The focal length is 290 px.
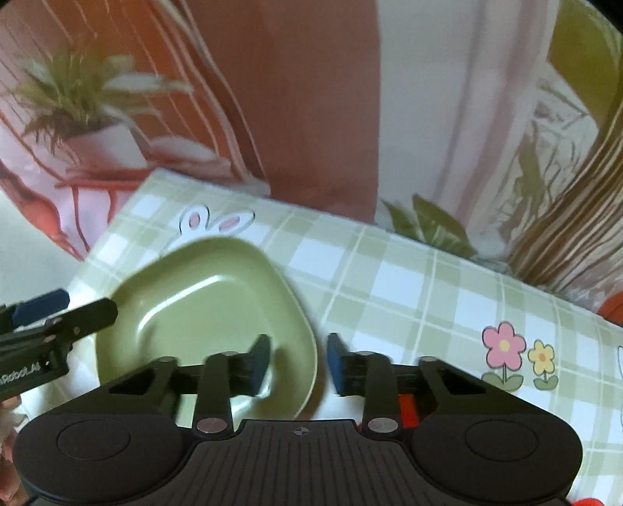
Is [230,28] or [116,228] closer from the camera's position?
[230,28]

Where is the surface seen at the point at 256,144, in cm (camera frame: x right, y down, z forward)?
(-3.6, -11.4, 24.1)

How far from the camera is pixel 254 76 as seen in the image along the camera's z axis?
169 millimetres

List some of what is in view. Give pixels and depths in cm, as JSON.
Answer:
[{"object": "tablecloth", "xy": [409, 292], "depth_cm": 20.5}, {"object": "plate", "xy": [203, 311], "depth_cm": 19.2}]

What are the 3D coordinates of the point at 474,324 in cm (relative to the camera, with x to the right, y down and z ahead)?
(13.2, 3.9, 18.5)

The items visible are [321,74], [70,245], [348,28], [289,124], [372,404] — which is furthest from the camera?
[70,245]

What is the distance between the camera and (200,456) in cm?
4.6

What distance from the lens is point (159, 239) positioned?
260 millimetres

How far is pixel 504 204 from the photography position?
18.2cm

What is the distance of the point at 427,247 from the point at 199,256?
18.5 centimetres

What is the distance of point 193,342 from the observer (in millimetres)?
182

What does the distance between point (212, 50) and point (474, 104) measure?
0.565ft

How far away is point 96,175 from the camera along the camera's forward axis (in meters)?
0.37

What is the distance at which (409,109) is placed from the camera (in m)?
0.15

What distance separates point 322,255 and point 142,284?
0.461 feet

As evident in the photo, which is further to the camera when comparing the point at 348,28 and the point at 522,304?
the point at 522,304

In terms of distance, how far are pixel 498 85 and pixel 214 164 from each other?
272mm

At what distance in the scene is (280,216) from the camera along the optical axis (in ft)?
0.85
